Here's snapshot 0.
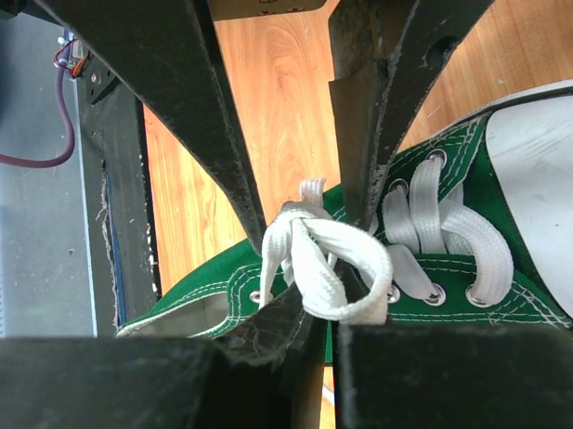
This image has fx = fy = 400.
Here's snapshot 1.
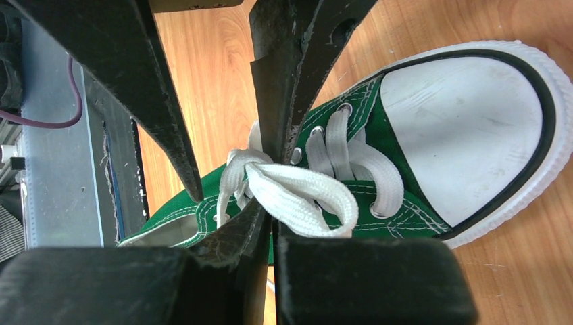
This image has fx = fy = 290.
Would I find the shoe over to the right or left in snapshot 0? right
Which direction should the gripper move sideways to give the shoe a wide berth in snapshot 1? left
